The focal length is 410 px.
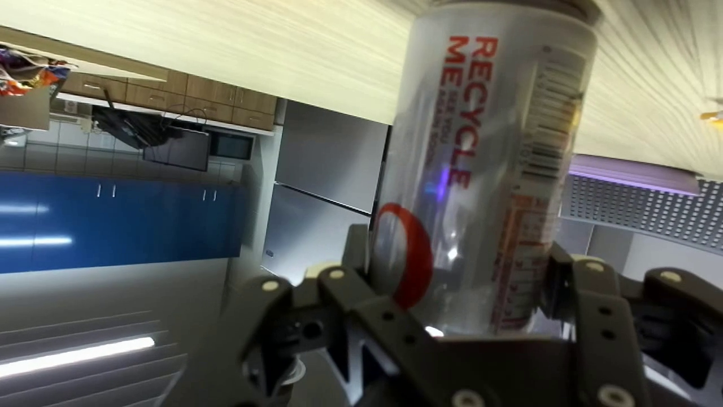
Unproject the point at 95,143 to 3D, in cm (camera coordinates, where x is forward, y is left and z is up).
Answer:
(432.5, 279.8, 63.2)

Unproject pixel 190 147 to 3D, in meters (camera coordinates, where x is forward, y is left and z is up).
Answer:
(4.435, 1.856, 0.600)

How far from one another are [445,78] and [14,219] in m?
4.866

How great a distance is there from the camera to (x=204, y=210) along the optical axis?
15.641 feet

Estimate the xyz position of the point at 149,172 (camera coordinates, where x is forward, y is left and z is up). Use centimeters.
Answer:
(462.5, 238.8, 35.4)

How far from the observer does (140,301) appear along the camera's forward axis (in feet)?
15.201

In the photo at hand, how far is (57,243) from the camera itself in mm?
4011

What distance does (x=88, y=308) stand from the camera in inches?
171.41

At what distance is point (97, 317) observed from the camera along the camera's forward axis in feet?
14.493

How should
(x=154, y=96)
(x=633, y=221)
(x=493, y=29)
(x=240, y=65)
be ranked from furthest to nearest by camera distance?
(x=154, y=96), (x=633, y=221), (x=240, y=65), (x=493, y=29)

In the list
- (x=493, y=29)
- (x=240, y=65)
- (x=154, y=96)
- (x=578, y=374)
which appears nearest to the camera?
(x=578, y=374)

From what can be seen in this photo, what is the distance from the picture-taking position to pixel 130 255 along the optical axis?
4.420 meters

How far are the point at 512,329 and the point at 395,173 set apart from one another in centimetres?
5.9

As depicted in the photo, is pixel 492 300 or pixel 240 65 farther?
pixel 240 65

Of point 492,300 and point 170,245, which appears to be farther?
point 170,245

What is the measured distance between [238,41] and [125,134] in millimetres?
4676

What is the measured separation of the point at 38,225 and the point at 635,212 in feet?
15.469

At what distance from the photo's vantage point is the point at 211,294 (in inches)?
200.10

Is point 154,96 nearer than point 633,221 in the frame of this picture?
No

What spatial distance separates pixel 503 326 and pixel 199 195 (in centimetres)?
496.6

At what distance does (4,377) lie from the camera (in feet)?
10.387

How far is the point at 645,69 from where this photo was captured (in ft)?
0.528

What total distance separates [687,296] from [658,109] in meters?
0.165
